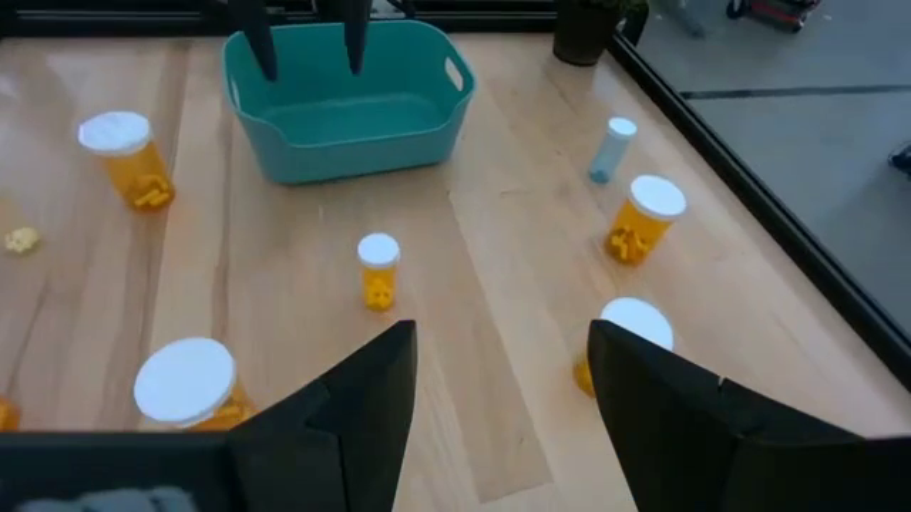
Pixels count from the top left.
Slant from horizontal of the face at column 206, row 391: 1°
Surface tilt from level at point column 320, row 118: 6°
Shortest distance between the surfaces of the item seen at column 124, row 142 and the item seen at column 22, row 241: 5.8 cm
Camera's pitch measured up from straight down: 39°
